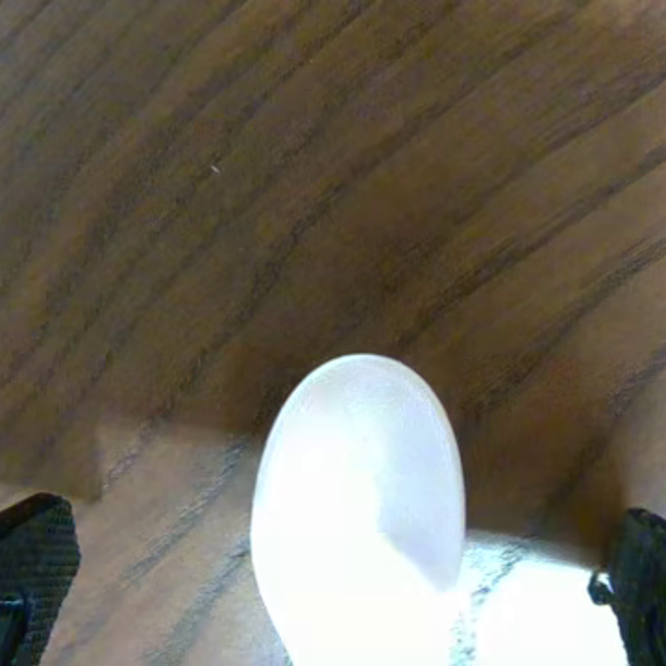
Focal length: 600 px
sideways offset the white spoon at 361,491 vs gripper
4 millimeters to the right.
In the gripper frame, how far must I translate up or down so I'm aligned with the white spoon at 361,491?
9 millimeters up.
